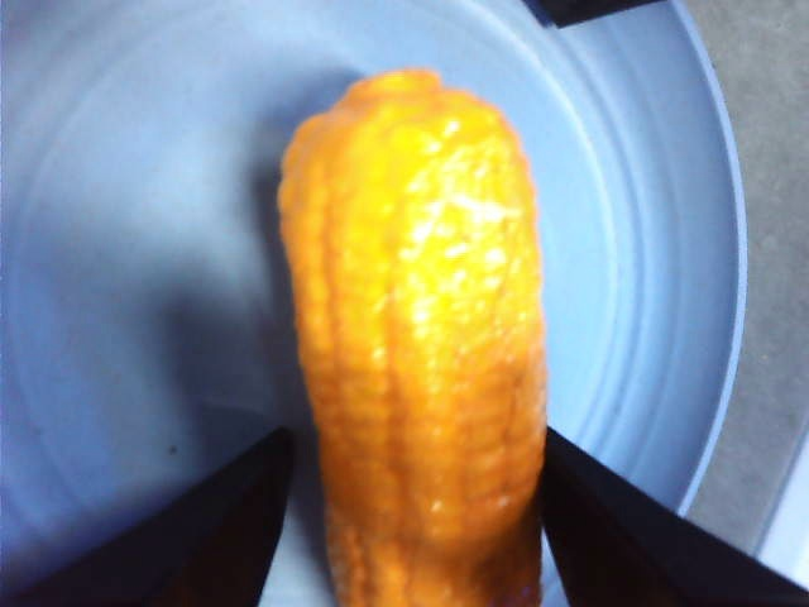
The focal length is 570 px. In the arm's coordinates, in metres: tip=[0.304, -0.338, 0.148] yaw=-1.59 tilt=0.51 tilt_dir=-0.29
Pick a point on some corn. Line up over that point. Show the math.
Corn: at (417, 340)
Where the gripper would land: (418, 442)
Error right in the picture ≈ -0.005 m
Error up in the picture ≈ 0.019 m
Picture right, in the arm's axes = (cos(yaw), sin(yaw)) = (cos(-1.59), sin(-1.59)) = (-0.019, -1.000)
Picture up, in the arm's axes = (-sin(yaw), cos(yaw)) = (1.000, -0.019)
Move = error right × picture right + error up × picture up = -0.005 × (-0.019, -1.000) + 0.019 × (1.000, -0.019) = (0.019, 0.005) m
Goal = tip + move = (0.304, -0.338) + (0.019, 0.005) = (0.323, -0.333) m
Distance to move = √(0.019² + 0.005²) = 0.01965 m
Lined up before moving (within 0.02 m)? 0.01965 < 0.02, so yes
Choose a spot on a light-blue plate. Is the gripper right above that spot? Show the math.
Light-blue plate: at (127, 253)
Where the gripper would land: (418, 442)
Error right in the picture ≈ -0.059 m
Error up in the picture ≈ 0.039 m
Picture right, in the arm's axes = (cos(yaw), sin(yaw)) = (cos(-1.59), sin(-1.59)) = (-0.019, -1.000)
Picture up, in the arm's axes = (-sin(yaw), cos(yaw)) = (1.000, -0.019)
Move = error right × picture right + error up × picture up = -0.059 × (-0.019, -1.000) + 0.039 × (1.000, -0.019) = (0.040, 0.058) m
Goal = tip + move = (0.304, -0.338) + (0.040, 0.058) = (0.344, -0.280) m
Distance to move = √(0.040² + 0.058²) = 0.070 m
Lined up (within 0.02 m)? 0.070 ≥ 0.02, so no
